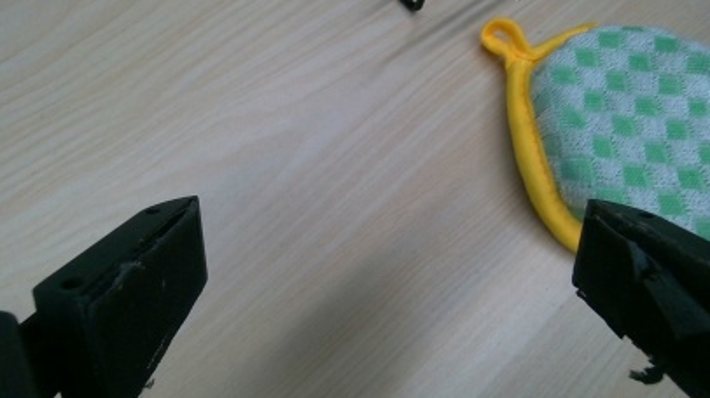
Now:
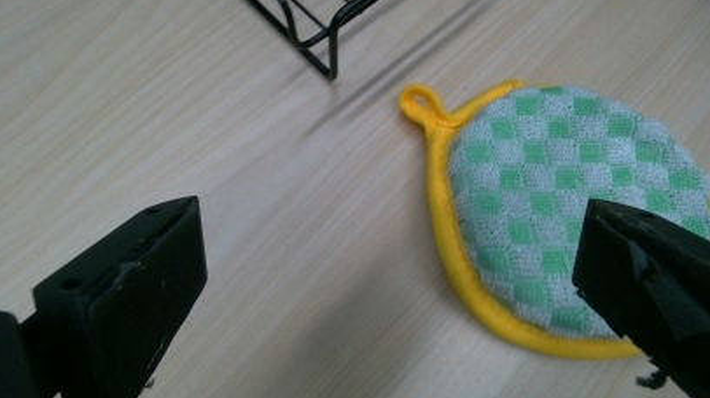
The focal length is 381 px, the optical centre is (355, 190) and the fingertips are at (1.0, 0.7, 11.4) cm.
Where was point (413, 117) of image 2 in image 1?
[493, 49]
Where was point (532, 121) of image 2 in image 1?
[614, 53]
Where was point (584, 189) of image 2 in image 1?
[662, 117]
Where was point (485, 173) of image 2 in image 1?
[570, 93]
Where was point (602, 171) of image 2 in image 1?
[679, 103]
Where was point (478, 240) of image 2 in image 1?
[563, 151]
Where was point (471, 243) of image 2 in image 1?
[555, 154]
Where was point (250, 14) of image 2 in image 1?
out of view
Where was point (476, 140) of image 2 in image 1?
[561, 65]
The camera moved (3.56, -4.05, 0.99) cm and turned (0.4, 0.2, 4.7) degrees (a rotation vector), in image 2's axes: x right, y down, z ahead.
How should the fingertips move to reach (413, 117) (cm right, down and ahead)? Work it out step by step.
Same point in image 1: (493, 49)
Lens distortion: small
Without the rotation = (493, 49) rotated by (-0.4, -0.2, -4.7) degrees = (479, 41)
Disparity in y = 41 − 117 = -76 px
Pixels from centre = 41 − 190 = -149 px
Depth = (focal length × move down − pixels from centre × move ahead) / disparity = (381 × (-4.05) − (-149) × 0.99) / (-76) = (-1543.05 − (-147.51)) / (-76) = -1395.54 / (-76) = 18.4 cm
Right of the camera = (x − centre x) × depth / focal length = (413 − 355) × 18.4 / 381 = 2.8 cm
Down from the camera = (y − centre y) × depth / focal length = (117 − 190) × 18.4 / 381 = -3.5 cm
Offset = (right, down, depth) − fingertips = (2.8, -3.5, 18.4) − (1.0, 0.7, 11.4) = (1.8, -4.2, 7.0) cm
Is that point where the fingertips would close? no
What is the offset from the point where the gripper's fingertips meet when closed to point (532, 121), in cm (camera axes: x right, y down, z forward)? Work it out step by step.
Same point in image 1: (614, 53)
Lens distortion: small
Without the rotation = (614, 53) rotated by (-0.4, -0.2, -4.7) degrees = (599, 36)
Disparity in y = 36 − 121 = -85 px
Pixels from centre = 36 − 190 = -154 px
Depth = (focal length × move down − pixels from centre × move ahead) / disparity = (381 × (-4.05) − (-154) × 0.99) / (-85) = (-1543.05 − (-152.46)) / (-85) = -1390.59 / (-85) = 16.4 cm
Right of the camera = (x − centre x) × depth / focal length = (532 − 355) × 16.4 / 381 = 7.6 cm
Down from the camera = (y − centre y) × depth / focal length = (121 − 190) × 16.4 / 381 = -3.0 cm
Offset = (right, down, depth) − fingertips = (7.6, -3.0, 16.4) − (1.0, 0.7, 11.4) = (6.6, -3.7, 5.0) cm
Is that point where the fingertips would close? no
